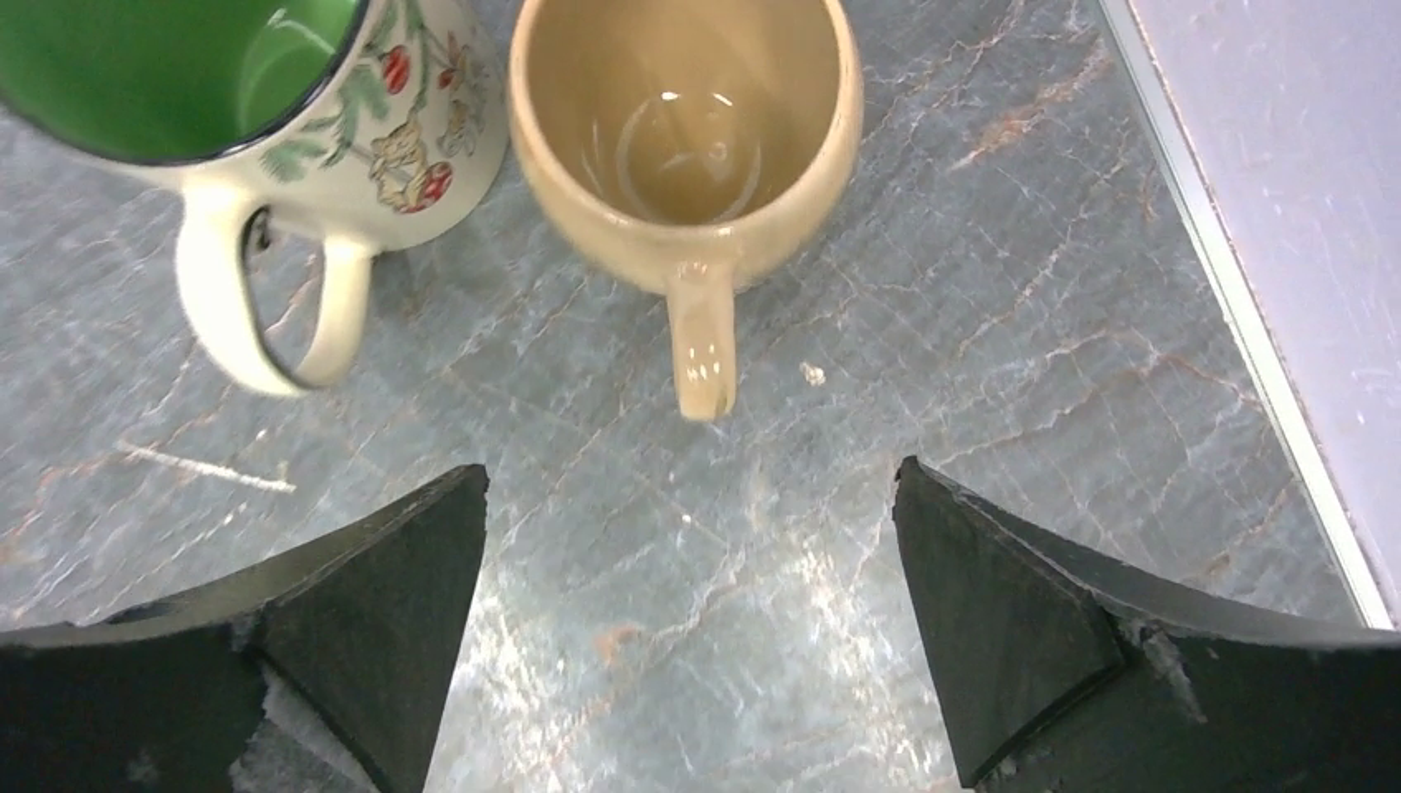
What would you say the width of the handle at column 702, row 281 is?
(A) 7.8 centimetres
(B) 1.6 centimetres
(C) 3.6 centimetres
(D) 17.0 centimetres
(B) 1.6 centimetres
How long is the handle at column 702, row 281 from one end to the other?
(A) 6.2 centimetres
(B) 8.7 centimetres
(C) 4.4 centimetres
(C) 4.4 centimetres
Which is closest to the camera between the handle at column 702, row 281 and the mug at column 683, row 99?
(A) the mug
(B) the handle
(B) the handle
